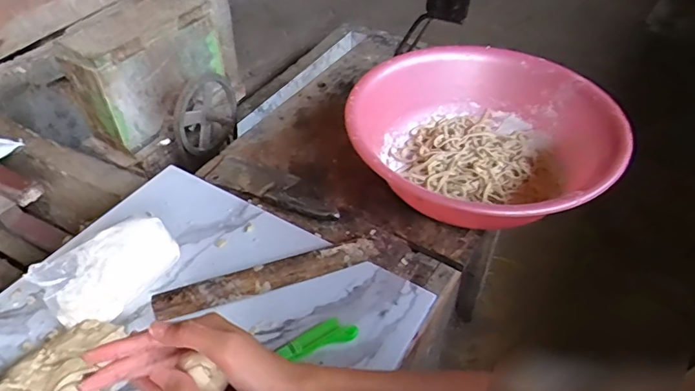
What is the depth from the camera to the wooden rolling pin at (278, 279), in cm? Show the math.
Edges: (153, 309), (375, 246)
True size across the view ≈ 30.0 cm
Size in pixels = √((375 - 153)² + (309 - 246)²) = 231 px
Focal length ≈ 480 px
Depth = focal length · true size / size in pixels = 480 · 30.0 / 231 = 62.3 cm
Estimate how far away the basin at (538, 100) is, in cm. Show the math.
Edges: (348, 136), (633, 138)
True size across the view ≈ 45.8 cm
Size in pixels = √((633 - 348)² + (138 - 136)²) = 285 px
Depth = focal length · true size / size in pixels = 480 · 45.8 / 285 = 77.1 cm
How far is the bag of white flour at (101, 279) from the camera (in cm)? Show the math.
Edges: (47, 305), (175, 241)
True size across the view ≈ 18.2 cm
Size in pixels = √((175 - 47)² + (305 - 241)²) = 143 px
Depth = focal length · true size / size in pixels = 480 · 18.2 / 143 = 61.1 cm
